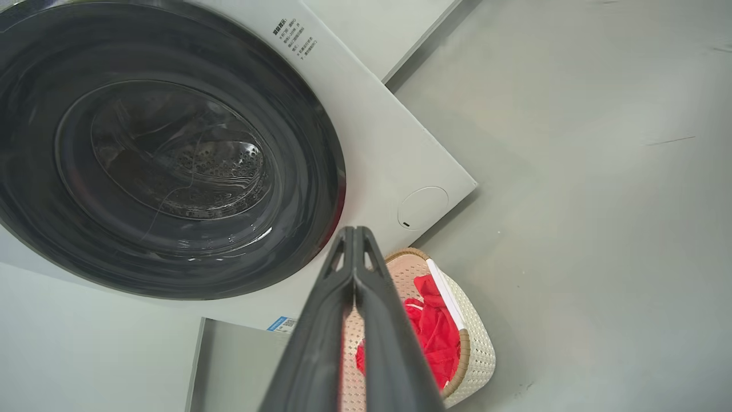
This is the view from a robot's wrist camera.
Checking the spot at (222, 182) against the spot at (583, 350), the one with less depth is the spot at (583, 350).
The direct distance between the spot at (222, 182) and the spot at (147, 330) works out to 35.8 inches.
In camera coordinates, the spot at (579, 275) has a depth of 16.3 inches.
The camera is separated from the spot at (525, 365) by 16.4 inches.
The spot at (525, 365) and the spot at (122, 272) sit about 26.6 inches from each other.
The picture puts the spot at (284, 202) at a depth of 18.8 inches.
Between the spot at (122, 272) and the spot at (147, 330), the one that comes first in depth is the spot at (122, 272).
